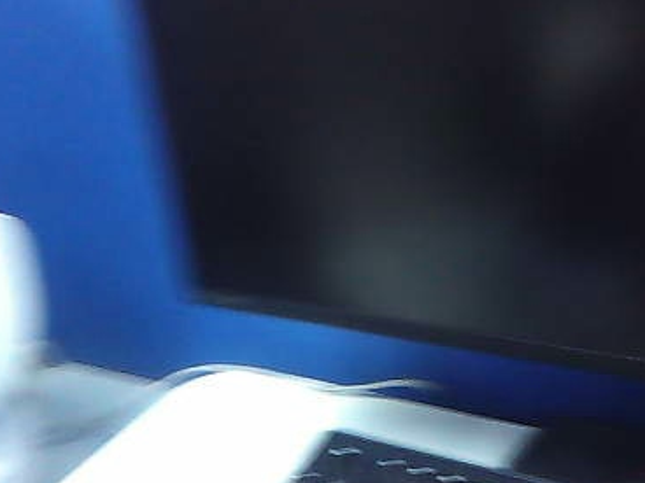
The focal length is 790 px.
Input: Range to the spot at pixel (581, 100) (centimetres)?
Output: Approximately 31.0cm.
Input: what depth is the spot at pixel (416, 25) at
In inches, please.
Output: Approximately 13.0in.
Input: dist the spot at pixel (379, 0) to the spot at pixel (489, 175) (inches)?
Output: Approximately 3.4in.
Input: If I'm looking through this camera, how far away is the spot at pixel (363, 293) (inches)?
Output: Approximately 15.9in.
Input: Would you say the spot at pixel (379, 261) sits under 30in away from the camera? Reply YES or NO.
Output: YES.
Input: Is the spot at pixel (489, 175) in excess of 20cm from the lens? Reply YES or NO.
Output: YES.
